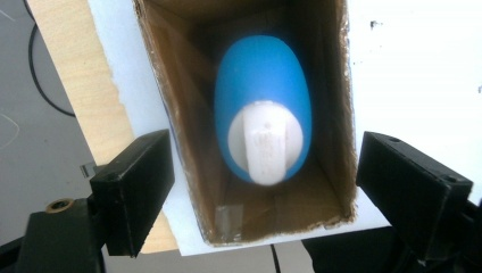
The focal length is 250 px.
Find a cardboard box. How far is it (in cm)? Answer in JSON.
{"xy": [247, 213], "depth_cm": 17.9}
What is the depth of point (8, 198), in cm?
114.0
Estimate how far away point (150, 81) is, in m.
0.304
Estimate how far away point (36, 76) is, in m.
0.969
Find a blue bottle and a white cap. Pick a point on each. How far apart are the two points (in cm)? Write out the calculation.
Blue bottle: pixel (262, 96), depth ≈ 11.8 cm
White cap: pixel (265, 135), depth ≈ 9.9 cm
Gap in the image plane ≈ 1.9 cm
Depth gap = 11.8 - 9.9 = 1.9 cm
Distance = √(gap in the image plane² + depth gap²) = √(1.9² + 1.9²) = 2.7 cm
